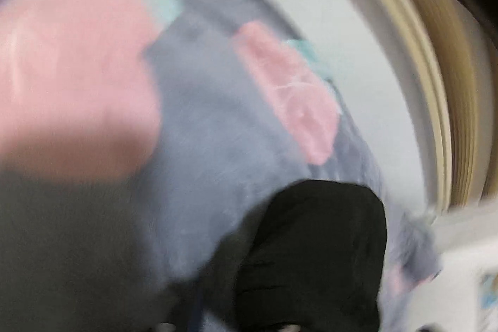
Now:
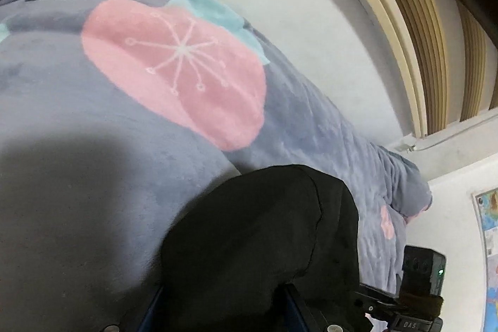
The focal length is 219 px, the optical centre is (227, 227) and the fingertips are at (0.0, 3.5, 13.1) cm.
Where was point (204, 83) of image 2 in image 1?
[303, 111]
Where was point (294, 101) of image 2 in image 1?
[352, 147]
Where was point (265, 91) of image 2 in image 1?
[336, 132]
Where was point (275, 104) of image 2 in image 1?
[340, 144]
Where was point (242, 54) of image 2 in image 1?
[326, 100]
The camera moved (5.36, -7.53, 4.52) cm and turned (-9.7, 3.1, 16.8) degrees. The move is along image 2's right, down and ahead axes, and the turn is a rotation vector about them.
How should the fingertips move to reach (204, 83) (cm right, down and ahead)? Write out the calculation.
In image 1: (303, 111)
Lens distortion: too large to triangulate
Depth by eye ≈ 17.1 cm
Right of the camera ≈ -2.1 cm
Down from the camera ≈ -13.4 cm
From the fingertips = (right, down, depth) − fingertips = (-2.1, -13.4, 17.1) − (0.0, 3.5, 13.1) = (-2.1, -16.9, 4.0) cm
If I closed now, would that point be between the fingertips? no
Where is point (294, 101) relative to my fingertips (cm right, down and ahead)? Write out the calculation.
In image 1: (352, 147)
Lens distortion: too large to triangulate
Depth by eye ≈ 24.9 cm
Right of the camera ≈ 9.1 cm
Down from the camera ≈ -17.0 cm
From the fingertips = (right, down, depth) − fingertips = (9.1, -17.0, 24.9) − (0.0, 3.5, 13.1) = (9.1, -20.5, 11.8) cm
If I closed now, would that point be between the fingertips? no
